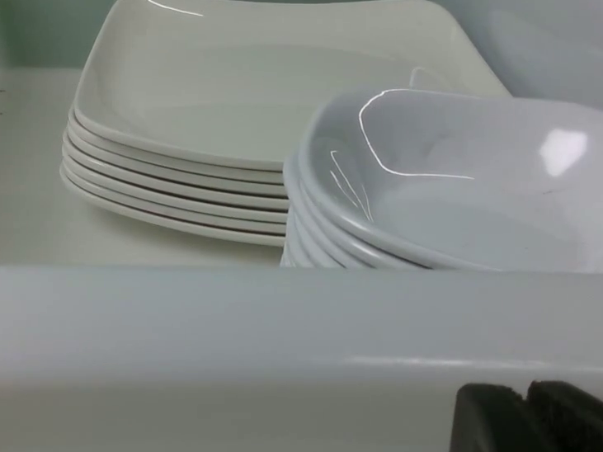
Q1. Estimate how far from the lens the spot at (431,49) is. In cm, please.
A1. 50.7

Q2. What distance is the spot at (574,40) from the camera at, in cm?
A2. 39.0

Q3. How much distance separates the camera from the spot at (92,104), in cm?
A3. 39.7

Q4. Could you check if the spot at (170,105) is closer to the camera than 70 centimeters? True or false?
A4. true

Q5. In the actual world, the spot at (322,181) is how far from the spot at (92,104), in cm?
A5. 20.8

